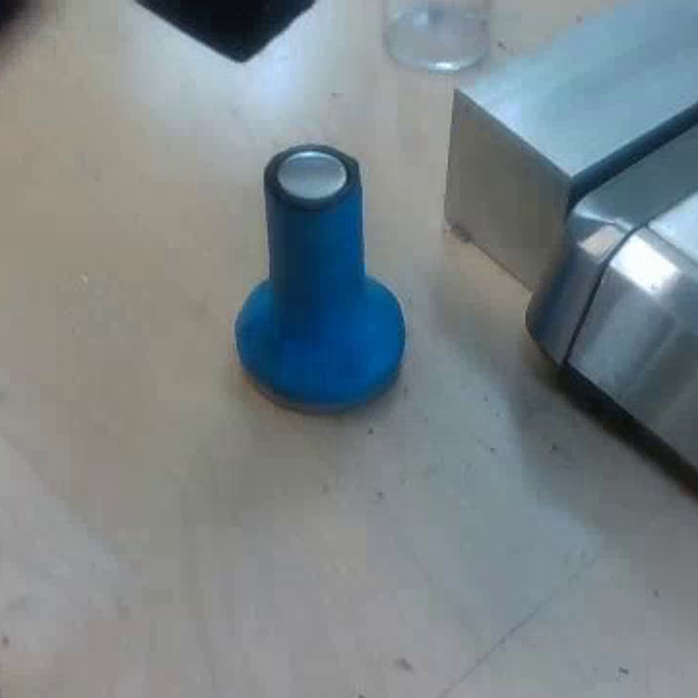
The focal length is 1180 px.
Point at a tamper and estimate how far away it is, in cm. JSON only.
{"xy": [320, 291], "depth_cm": 32.5}
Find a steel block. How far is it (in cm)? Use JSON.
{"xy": [594, 117], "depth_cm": 35.4}
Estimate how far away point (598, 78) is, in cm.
36.4
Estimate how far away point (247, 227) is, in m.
0.395
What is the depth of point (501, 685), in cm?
30.3
